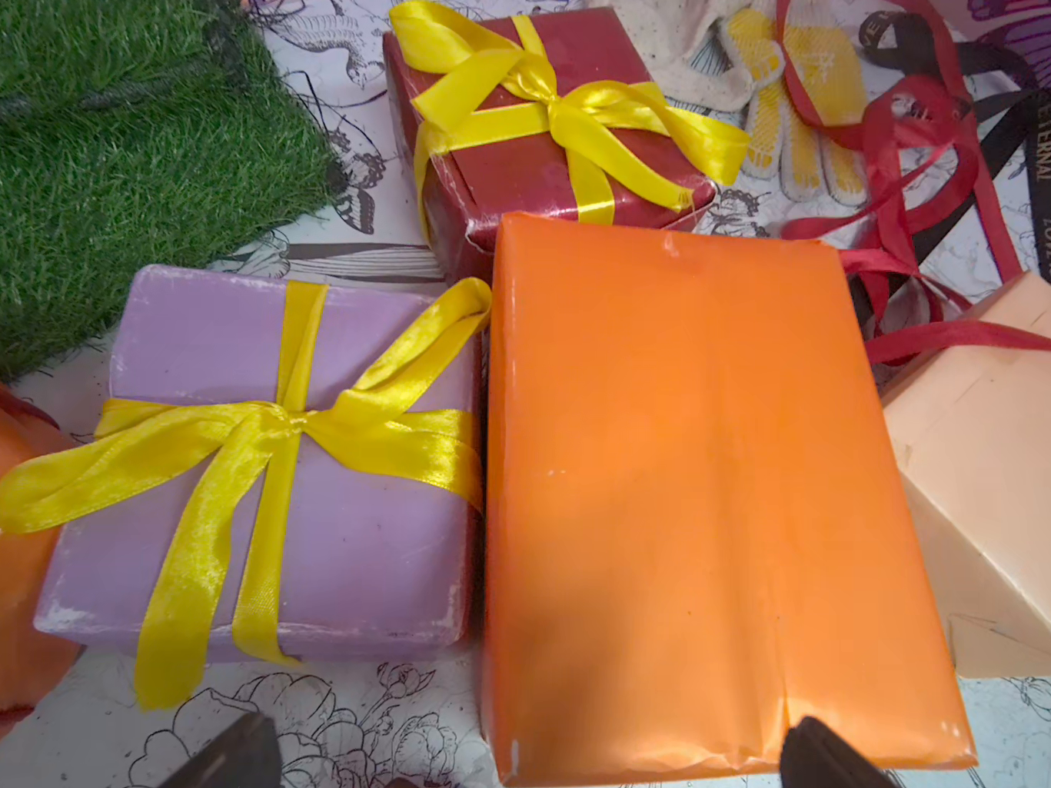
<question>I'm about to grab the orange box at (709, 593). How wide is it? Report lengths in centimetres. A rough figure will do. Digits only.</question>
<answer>14</answer>
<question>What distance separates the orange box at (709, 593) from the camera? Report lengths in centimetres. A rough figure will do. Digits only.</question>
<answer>15</answer>
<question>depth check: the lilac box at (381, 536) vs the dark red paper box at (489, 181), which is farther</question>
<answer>dark red paper box</answer>
